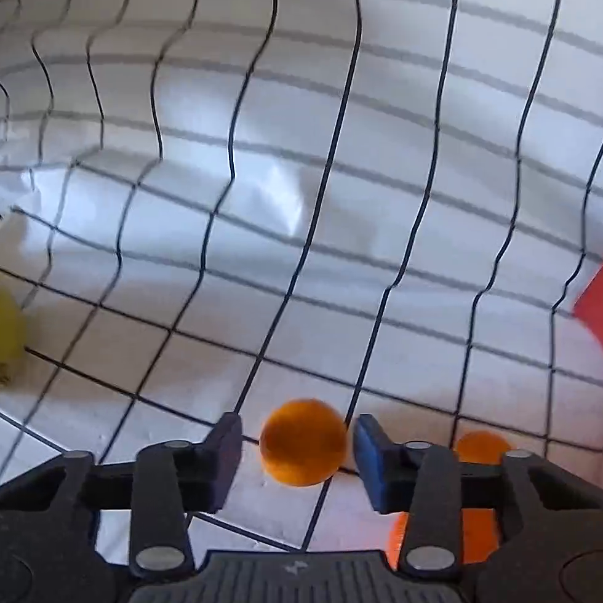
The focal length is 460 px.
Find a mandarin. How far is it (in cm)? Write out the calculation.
Position in the image: (303, 443)
Edges: (303, 399), (303, 487)
Size in the image = 487 - 399 = 88 px
Real size: about 3.4 cm
Distance from the camera = focal length * real size / size in the image = 460 * 3.4 / 88 = 17.8 cm
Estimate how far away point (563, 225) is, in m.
0.21
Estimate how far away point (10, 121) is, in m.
0.25
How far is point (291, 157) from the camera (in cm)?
20.0
